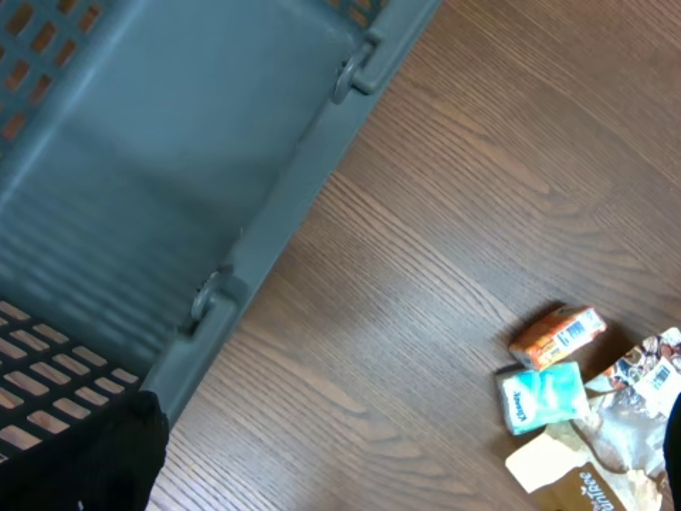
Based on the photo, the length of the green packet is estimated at 76 millimetres.
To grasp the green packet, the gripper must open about 48 millimetres.
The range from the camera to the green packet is 425 millimetres.
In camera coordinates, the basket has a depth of 407 millimetres.
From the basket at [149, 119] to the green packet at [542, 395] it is 434 millimetres.
